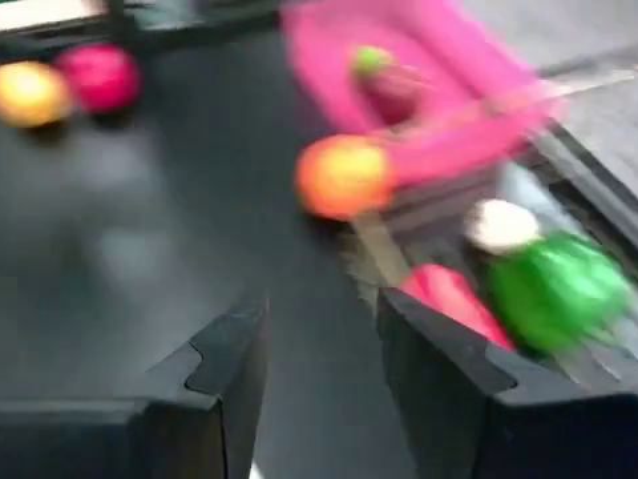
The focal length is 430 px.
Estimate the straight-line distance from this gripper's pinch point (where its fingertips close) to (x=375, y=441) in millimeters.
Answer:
227

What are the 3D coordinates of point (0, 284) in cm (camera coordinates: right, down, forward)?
(-26.5, 3.7, 34.1)

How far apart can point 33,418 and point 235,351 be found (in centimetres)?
3.8

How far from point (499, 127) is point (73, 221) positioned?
1.316 feet

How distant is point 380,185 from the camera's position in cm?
37.1

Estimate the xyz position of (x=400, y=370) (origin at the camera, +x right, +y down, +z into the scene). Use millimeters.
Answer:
(17, 27, 92)

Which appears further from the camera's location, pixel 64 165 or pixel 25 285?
pixel 64 165

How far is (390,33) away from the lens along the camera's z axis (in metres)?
0.580

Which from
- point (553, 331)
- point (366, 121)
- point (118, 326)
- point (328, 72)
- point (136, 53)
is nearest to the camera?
point (553, 331)

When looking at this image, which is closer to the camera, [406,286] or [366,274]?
[406,286]

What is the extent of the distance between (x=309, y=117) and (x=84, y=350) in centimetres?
32.1

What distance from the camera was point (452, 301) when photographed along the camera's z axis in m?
0.327

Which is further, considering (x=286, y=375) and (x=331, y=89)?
(x=331, y=89)

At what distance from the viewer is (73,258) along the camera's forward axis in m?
0.360

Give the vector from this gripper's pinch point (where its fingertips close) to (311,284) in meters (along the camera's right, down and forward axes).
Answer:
(-0.010, 0.019, 0.255)

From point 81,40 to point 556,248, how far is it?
1.843 ft

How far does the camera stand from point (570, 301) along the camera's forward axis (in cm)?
29.4

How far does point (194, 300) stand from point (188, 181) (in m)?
0.130

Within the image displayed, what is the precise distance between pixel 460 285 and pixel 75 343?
29.8 cm

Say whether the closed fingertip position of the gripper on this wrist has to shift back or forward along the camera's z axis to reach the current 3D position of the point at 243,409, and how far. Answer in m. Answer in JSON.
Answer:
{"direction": "back", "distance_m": 0.035}

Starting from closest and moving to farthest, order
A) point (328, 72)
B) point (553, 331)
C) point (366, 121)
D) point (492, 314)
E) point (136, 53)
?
1. point (553, 331)
2. point (492, 314)
3. point (366, 121)
4. point (328, 72)
5. point (136, 53)

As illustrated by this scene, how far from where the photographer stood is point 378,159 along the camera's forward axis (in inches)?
14.42

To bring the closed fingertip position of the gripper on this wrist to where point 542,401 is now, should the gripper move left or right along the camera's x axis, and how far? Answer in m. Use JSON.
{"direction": "right", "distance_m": 0.026}

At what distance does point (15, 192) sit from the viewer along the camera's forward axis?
39.6cm

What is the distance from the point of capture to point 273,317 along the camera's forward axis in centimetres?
34.4

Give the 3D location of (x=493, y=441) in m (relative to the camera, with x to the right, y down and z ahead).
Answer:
(0.023, 0.027, 0.060)

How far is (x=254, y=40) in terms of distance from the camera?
0.565 metres
